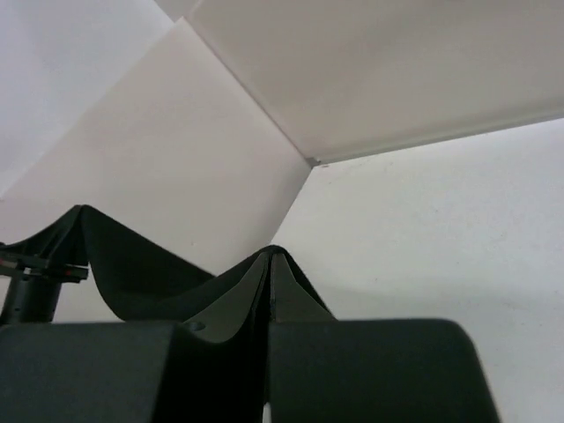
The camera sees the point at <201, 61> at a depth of 36.3 in.
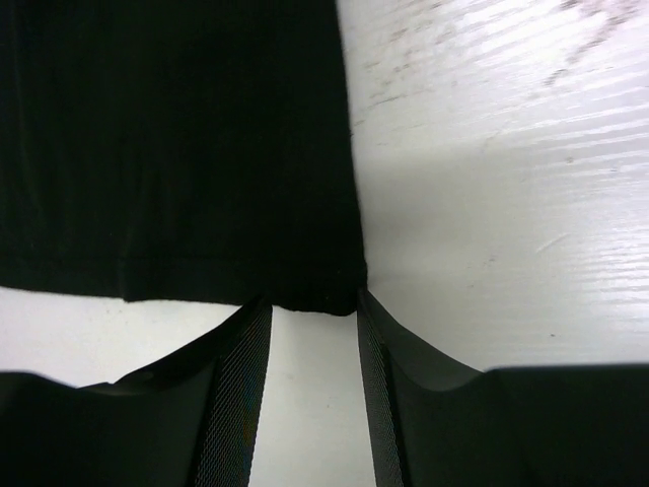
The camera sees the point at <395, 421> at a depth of 2.5 in.
